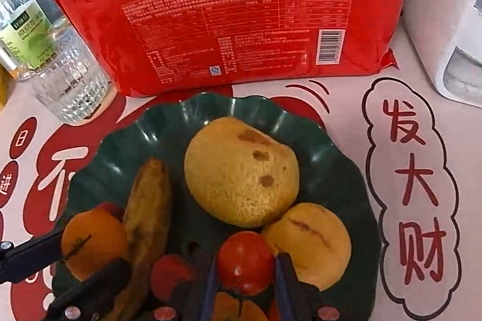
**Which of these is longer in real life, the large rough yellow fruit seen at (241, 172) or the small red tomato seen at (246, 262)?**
large rough yellow fruit

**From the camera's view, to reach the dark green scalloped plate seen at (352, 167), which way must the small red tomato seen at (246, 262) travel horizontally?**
right

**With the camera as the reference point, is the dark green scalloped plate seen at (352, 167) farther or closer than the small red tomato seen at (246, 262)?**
farther

